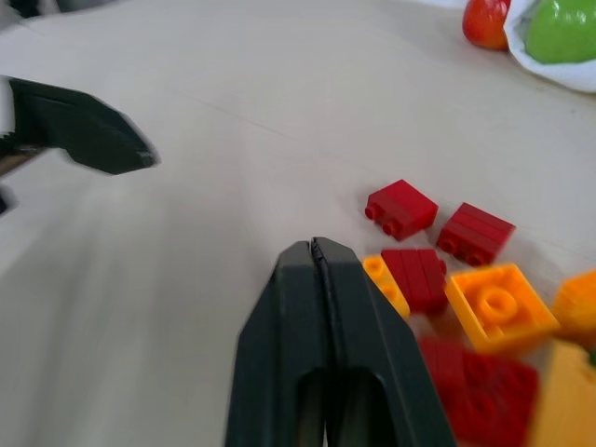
Camera distance of pixel (267,291)?
[A] 7.2 cm
[B] 3.6 cm

[A]

Give me the range from the camera to pixel (456,410).
[A] 12.3 cm
[B] 5.6 cm
[C] 1.2 cm
[D] 2.5 cm

[A]

From where the camera sits, does pixel (520,348) lie nearer than pixel (581,358)?
[A] Yes
[B] No

[B]

When you look at this photo, can you tell me which of the two, pixel (144,293) or pixel (505,411), is positioned farther away from the camera that took it?
[A] pixel (505,411)
[B] pixel (144,293)

[B]

From this vantage point, how far off is pixel (356,326)?
[A] 2.2 cm
[B] 10.2 cm
[C] 3.7 cm
[D] 6.2 cm

[D]

